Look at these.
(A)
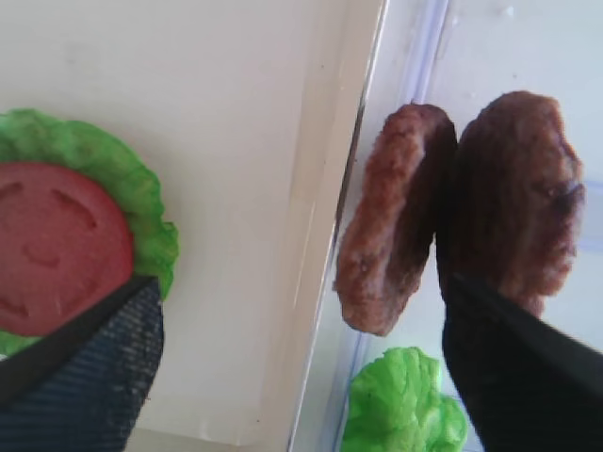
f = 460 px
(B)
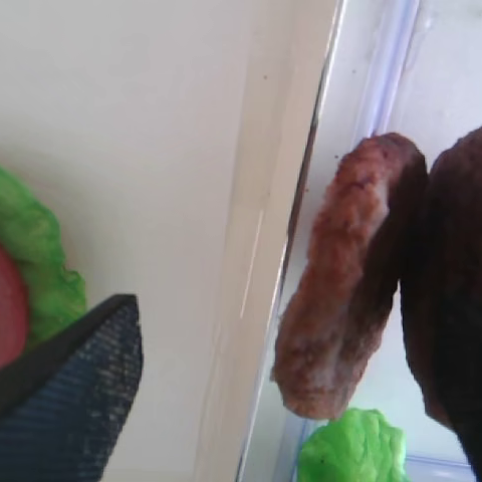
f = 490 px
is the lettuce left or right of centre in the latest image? right
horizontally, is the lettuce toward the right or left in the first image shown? left
